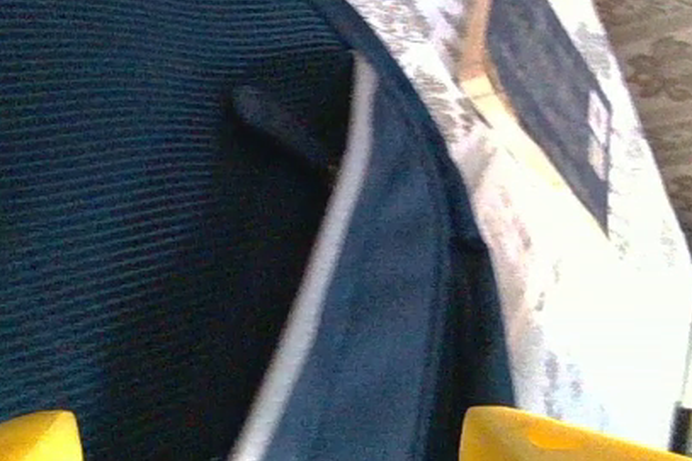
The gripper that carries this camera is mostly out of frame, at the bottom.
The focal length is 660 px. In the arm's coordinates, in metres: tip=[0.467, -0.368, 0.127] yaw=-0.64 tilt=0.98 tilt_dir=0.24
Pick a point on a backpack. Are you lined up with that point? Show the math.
Backpack: pixel (67, 143)
Spot straight below the gripper: (124, 422)
Error right in the image ≈ -0.014 m
Error up in the image ≈ 0.051 m
Image right, in the arm's axes = (cos(yaw), sin(yaw)) = (cos(-0.64), sin(-0.64)) = (0.802, -0.597)
Image up, in the arm's axes = (-sin(yaw), cos(yaw)) = (0.597, 0.802)
Move = error right × image right + error up × image up = -0.014 × (0.802, -0.597) + 0.051 × (0.597, 0.802) = (0.019, 0.049) m
Goal = tip + move = (0.467, -0.368) + (0.019, 0.049) = (0.486, -0.319) m
Distance to move = √(0.019² + 0.049²) = 0.053 m
Lined up (within 0.02 m)? 0.053 ≥ 0.02, so no
